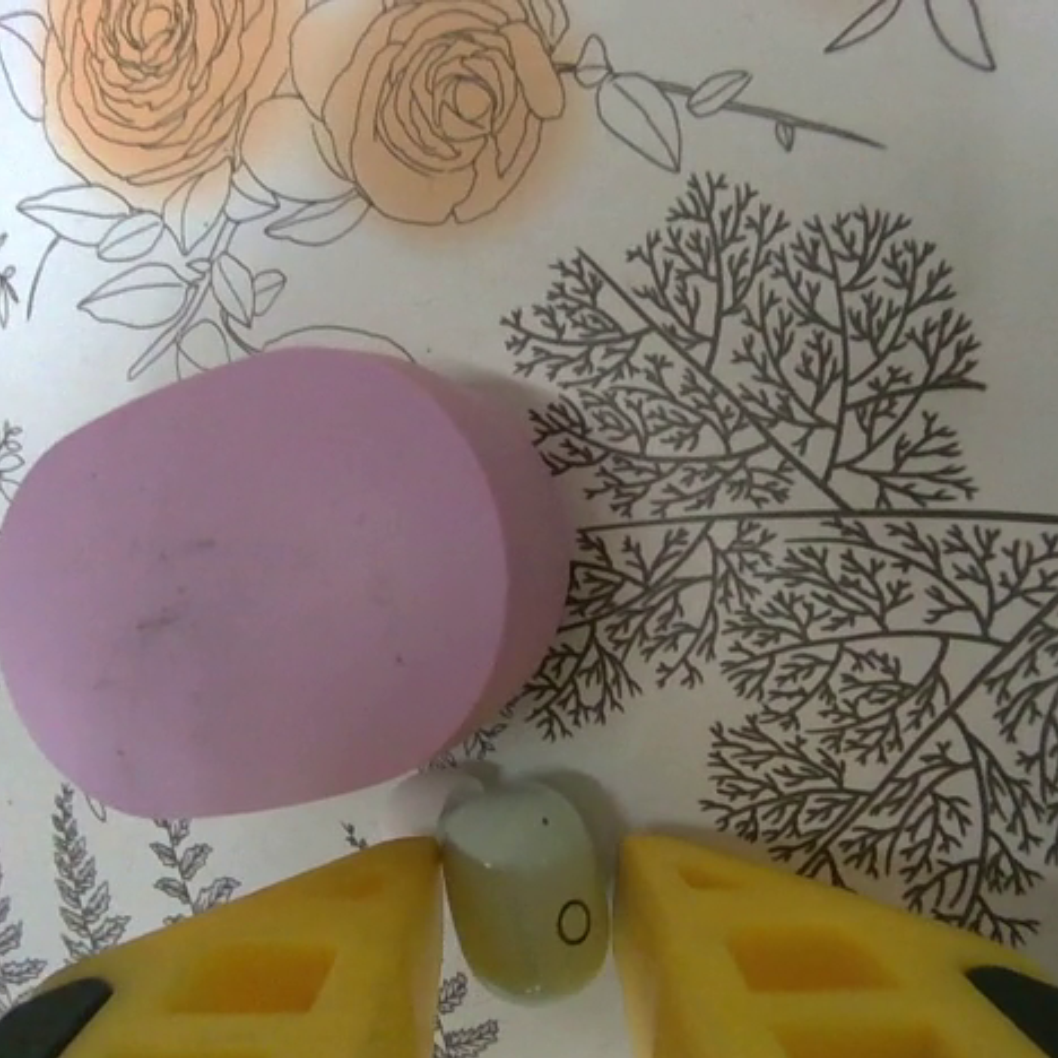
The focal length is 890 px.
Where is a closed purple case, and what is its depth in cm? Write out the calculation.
Pixel: (279, 577)
Opposite edges: (216, 370), (346, 791)
Size in pixels = √((346 − 216)² + (791 − 370)²) = 441 px
Real size ≈ 3.9 cm
Distance = focal length × real size / size in pixels = 890 × 3.9 / 441 = 7.9 cm
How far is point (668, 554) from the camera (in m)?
0.090
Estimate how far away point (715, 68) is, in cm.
8.5
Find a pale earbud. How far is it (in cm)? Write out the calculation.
Pixel: (521, 878)
Opposite edges: (510, 787), (547, 999)
Size in pixels = √((547 − 510)² + (999 − 787)²) = 215 px
Real size ≈ 2.2 cm
Distance = focal length × real size / size in pixels = 890 × 2.2 / 215 = 9.1 cm
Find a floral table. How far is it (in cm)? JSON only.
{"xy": [923, 340], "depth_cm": 8.0}
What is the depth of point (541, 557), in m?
0.079
